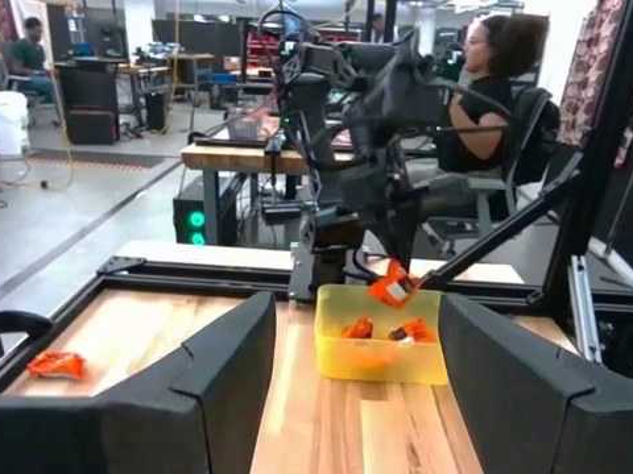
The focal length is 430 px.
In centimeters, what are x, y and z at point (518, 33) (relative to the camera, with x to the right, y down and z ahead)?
(85.6, -86.1, 178.6)

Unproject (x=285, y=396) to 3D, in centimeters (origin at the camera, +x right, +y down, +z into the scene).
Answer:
(-3.6, 18.9, 50.0)

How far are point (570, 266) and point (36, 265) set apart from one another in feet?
9.326

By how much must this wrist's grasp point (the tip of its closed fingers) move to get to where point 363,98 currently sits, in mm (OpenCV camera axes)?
(41, -176, 370)

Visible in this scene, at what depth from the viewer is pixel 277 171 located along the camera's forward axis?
170.3 centimetres

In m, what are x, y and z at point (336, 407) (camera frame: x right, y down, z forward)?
(0.024, 0.197, 0.488)

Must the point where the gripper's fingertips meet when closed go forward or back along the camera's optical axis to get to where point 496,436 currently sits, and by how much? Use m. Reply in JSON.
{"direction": "back", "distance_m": 0.031}

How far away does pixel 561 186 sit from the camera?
59.4cm

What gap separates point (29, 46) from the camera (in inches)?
185.21

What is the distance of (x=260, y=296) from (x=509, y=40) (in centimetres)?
206.4

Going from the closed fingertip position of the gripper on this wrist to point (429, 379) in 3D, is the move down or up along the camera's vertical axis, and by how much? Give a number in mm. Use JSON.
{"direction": "down", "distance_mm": 156}

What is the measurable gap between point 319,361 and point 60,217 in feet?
10.987

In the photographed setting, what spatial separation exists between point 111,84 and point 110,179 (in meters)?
1.645

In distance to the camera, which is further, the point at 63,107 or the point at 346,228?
the point at 63,107

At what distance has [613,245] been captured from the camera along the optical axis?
2.826 meters

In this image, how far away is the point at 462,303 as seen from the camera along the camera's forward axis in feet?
0.310

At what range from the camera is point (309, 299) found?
671 millimetres

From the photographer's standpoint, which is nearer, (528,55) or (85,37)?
(528,55)

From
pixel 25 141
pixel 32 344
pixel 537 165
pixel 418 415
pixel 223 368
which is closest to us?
pixel 223 368

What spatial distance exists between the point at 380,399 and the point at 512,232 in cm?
31.9

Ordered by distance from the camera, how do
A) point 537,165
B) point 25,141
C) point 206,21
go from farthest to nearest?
1. point 206,21
2. point 25,141
3. point 537,165

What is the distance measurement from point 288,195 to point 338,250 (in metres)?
2.331

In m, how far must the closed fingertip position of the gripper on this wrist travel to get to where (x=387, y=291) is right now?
0.433

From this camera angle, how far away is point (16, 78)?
4748 millimetres

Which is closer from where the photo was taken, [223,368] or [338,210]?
[223,368]

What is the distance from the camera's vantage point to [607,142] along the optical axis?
56.3 centimetres

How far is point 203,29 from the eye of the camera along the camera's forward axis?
502.9 cm
